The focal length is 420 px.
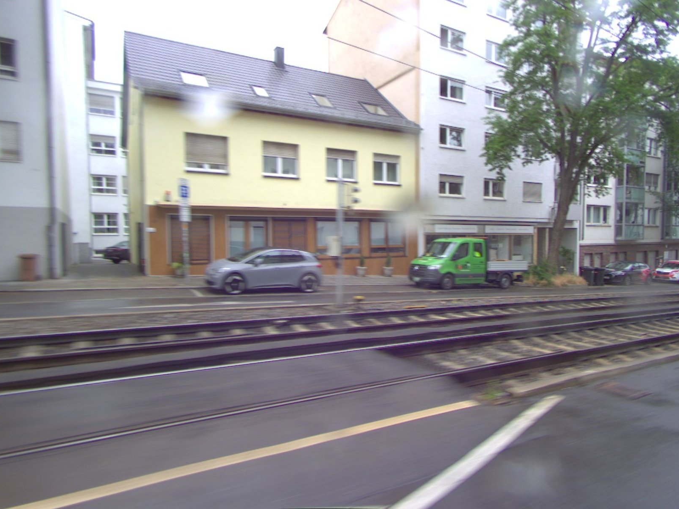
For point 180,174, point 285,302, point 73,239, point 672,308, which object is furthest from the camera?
point 73,239

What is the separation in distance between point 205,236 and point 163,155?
3.58 m

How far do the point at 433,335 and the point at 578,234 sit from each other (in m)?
28.9

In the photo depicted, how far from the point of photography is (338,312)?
9498mm

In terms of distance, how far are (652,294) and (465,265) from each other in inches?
303

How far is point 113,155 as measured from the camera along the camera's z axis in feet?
119

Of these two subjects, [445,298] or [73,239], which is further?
[73,239]

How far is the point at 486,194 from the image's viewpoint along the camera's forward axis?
1025 inches

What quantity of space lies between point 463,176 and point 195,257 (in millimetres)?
15964

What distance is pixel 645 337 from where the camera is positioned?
26.3 ft

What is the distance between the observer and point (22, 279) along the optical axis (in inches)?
529

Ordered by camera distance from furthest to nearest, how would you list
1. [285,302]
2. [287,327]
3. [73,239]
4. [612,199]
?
[612,199]
[73,239]
[285,302]
[287,327]

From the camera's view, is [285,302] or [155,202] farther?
[155,202]

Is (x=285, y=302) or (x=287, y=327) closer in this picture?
(x=287, y=327)

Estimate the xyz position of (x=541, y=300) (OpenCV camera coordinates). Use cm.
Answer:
(659, 145, 1381)

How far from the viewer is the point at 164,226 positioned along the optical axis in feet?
55.3

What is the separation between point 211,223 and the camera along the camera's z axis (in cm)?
1782

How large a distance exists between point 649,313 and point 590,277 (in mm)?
15046

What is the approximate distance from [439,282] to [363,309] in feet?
30.9

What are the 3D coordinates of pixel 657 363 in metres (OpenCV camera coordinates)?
(4.67, 1.54, 6.22)

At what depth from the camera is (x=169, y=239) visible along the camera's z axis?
56.0 ft

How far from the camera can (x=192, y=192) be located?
57.2 feet

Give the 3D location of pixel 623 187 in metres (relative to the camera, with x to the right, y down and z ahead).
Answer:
(23.84, -5.39, 35.70)
